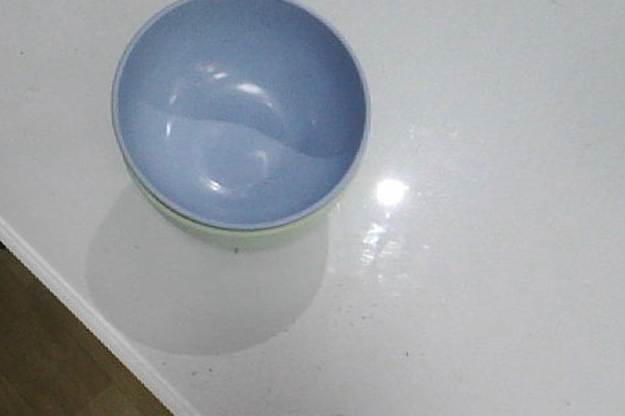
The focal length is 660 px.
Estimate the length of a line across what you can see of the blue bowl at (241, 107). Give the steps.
Real size ≈ 13.5 cm
Opposite edges: (112, 110), (367, 110)
Apparent size = 367 − 112 = 255 px
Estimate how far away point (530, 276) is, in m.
0.393
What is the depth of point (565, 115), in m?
0.437
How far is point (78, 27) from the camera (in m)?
0.462
